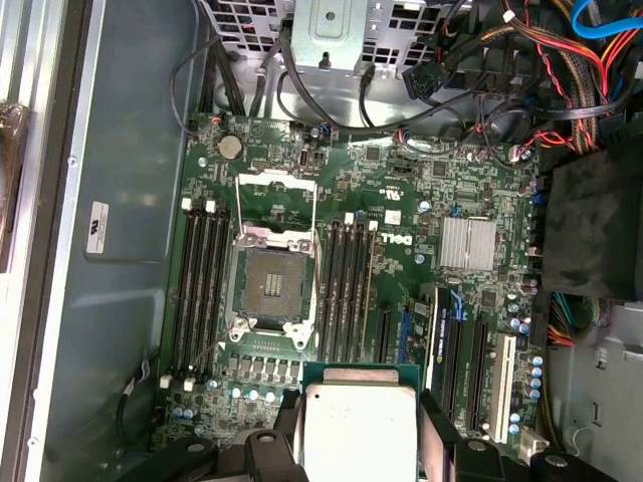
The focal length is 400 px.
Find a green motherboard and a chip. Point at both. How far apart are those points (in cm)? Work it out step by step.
Green motherboard: at (329, 246), depth ~ 33.6 cm
Chip: at (438, 166), depth ~ 34.1 cm
Gap across the image ~ 11.7 cm
Depth gap = 34.1 - 33.6 = 0.5 cm
Distance = sqrt(gap across the image**2 + depth gap**2) = sqrt(11.7**2 + 0.5**2) = 11.7 cm
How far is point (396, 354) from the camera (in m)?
0.334
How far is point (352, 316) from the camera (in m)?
0.333
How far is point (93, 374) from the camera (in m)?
0.247
